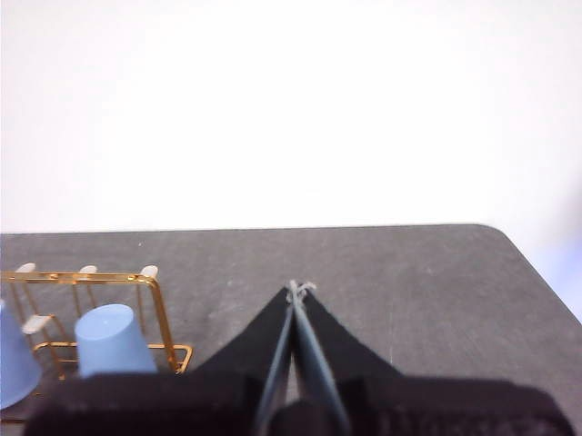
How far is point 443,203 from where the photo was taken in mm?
849

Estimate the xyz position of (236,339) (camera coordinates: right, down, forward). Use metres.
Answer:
(-0.014, 0.028, 0.093)

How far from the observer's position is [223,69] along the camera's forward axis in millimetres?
728

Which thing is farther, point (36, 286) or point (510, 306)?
point (36, 286)

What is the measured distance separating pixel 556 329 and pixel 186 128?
2.287 ft

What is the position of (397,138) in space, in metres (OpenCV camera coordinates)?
(0.191, -0.150, 0.786)

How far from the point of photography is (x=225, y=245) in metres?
0.81

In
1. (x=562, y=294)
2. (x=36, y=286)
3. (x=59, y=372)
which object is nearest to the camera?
(x=59, y=372)

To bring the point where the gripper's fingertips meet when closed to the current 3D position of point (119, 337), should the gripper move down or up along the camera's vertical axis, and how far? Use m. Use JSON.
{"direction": "down", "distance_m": 0.093}

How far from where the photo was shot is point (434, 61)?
2.353ft

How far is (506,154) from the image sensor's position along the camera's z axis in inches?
31.27

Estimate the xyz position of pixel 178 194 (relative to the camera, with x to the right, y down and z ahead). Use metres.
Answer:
(-0.245, -0.045, 0.841)

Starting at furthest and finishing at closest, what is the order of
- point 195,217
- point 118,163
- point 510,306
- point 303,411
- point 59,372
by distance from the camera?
point 195,217
point 118,163
point 510,306
point 59,372
point 303,411

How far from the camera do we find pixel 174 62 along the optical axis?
72.2 centimetres

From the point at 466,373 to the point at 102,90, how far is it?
0.75 metres

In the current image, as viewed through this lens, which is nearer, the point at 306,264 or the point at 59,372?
the point at 59,372

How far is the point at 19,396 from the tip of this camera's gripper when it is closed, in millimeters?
478

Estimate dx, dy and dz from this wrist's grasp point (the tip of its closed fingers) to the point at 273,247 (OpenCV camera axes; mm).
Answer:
(-49, 35, 669)

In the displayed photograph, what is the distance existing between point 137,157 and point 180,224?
16.2 cm

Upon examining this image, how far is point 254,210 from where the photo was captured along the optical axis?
33.79 inches

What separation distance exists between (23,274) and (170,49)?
444mm

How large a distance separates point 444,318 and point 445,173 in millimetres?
318

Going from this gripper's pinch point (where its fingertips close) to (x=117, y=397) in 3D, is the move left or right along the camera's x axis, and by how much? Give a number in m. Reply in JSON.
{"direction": "left", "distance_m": 0.023}

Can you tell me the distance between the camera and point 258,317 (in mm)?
105

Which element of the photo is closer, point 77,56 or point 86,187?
point 77,56

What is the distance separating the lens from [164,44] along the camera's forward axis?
70.8 centimetres

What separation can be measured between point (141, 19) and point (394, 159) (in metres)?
0.51
